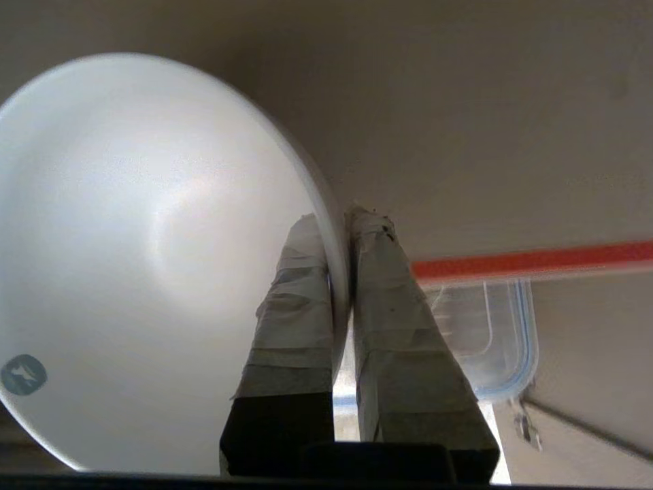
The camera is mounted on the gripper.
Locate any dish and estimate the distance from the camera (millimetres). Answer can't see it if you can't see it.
138,258, 162 millimeters
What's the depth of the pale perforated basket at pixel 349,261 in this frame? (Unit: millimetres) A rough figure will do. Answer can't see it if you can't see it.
can't see it
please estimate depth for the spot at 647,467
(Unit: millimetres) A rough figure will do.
267
